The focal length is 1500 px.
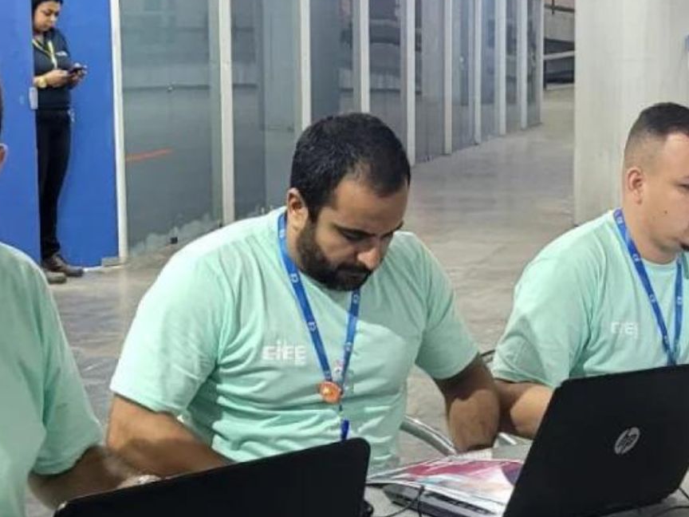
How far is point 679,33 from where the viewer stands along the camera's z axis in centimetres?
896

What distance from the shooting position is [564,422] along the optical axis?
79.4 inches

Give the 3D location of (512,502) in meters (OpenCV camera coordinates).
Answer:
(0.24, 0.34, 2.09)

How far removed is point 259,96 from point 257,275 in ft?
27.4

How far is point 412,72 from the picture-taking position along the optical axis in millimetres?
14618

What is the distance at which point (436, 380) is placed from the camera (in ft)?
10.1

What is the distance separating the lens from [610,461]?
7.02 feet

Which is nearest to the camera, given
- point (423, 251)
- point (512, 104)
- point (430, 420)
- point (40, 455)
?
point (40, 455)

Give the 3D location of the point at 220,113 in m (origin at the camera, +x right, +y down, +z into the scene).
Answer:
(-0.83, -0.97, 10.28)

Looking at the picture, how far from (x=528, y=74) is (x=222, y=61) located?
1115cm

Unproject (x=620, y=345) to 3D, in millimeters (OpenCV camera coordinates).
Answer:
(564, 177, 3036)

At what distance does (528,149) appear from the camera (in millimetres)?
17357

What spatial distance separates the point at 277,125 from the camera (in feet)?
37.3

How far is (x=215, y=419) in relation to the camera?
2.83m

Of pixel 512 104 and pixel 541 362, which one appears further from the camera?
pixel 512 104

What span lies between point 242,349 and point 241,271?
0.14 meters

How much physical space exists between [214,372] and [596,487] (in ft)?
2.87

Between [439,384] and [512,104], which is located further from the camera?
[512,104]

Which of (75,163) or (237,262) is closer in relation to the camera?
(237,262)

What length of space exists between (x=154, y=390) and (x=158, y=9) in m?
7.03

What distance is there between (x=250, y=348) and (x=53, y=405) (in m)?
0.44

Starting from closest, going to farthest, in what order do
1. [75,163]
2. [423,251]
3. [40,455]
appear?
1. [40,455]
2. [423,251]
3. [75,163]

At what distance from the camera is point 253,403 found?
278 centimetres
